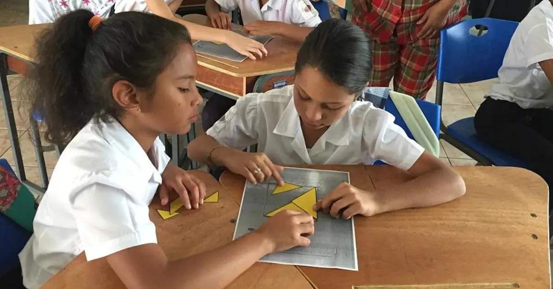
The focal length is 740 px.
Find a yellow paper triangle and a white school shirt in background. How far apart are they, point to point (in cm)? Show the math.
Yellow paper triangle: pixel (285, 208), depth ≈ 146.4 cm
White school shirt in background: pixel (334, 143), depth ≈ 168.9 cm
Offset in the image plane ≈ 17.1 cm
Depth offset = 168.9 - 146.4 = 22.5 cm
Total distance = sqrt(offset in the image plane^2 + depth offset^2) = sqrt(17.1^2 + 22.5^2) = 28.3 cm
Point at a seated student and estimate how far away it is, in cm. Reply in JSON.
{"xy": [327, 130], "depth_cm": 169.5}
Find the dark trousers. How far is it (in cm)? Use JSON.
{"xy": [215, 110], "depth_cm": 236.1}
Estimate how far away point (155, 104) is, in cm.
139.2
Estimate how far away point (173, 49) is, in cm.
137.9
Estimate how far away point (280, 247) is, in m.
1.349
